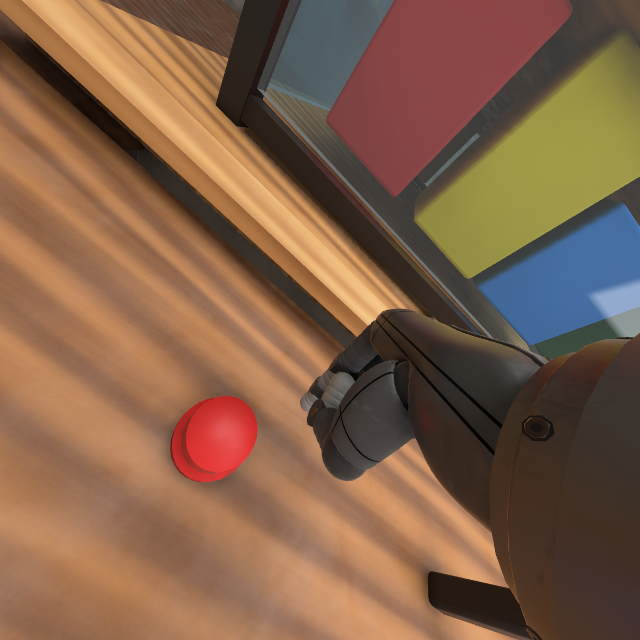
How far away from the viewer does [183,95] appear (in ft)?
0.891

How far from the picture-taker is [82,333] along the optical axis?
0.146 m

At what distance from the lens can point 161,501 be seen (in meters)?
0.131

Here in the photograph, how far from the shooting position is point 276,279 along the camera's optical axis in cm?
40.4

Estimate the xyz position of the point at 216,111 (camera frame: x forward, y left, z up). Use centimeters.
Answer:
(30.2, 13.6, 27.5)

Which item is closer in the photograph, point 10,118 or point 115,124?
point 10,118

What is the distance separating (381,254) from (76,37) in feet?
1.182

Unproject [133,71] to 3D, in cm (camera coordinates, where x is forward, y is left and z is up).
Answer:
(20.9, 17.0, 22.7)

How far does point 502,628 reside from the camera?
15.8 centimetres

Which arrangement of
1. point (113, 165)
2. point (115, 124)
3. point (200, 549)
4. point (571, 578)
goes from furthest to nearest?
point (115, 124)
point (113, 165)
point (200, 549)
point (571, 578)

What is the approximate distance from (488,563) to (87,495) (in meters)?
0.390

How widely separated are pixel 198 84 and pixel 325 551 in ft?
1.756

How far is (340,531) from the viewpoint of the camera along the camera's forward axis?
0.181 metres

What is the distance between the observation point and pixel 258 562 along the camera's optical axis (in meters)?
0.143

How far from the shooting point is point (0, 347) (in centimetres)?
12.3

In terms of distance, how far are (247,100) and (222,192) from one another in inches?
7.67

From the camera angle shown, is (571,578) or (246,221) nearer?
(571,578)

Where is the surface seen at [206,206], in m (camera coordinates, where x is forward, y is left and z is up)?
(0.367, 0.182, 0.182)

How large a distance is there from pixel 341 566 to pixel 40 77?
0.512 meters

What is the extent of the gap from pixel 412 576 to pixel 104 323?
319mm

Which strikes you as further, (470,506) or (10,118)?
(10,118)

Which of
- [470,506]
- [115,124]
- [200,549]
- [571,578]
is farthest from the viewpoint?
[115,124]

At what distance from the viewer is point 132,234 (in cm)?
20.0
